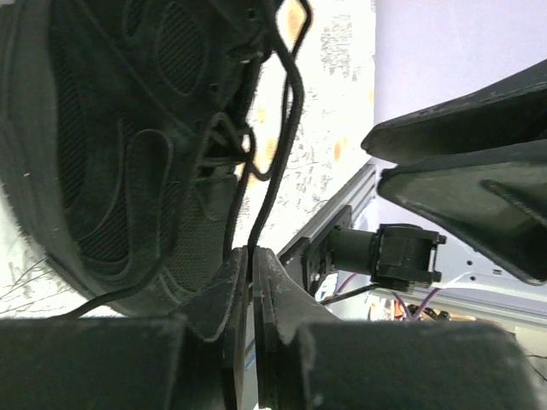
- In this image, is pixel (412, 116) over 30 cm away from the camera? (Y/N)
- N
- In this image, is pixel (350, 107) over 30 cm away from the camera? (Y/N)
- Y
- In this image, is pixel (362, 177) over 30 cm away from the camera? (Y/N)
- Y
- In this image, is pixel (248, 208) over 20 cm away from the camera? (Y/N)
- Y
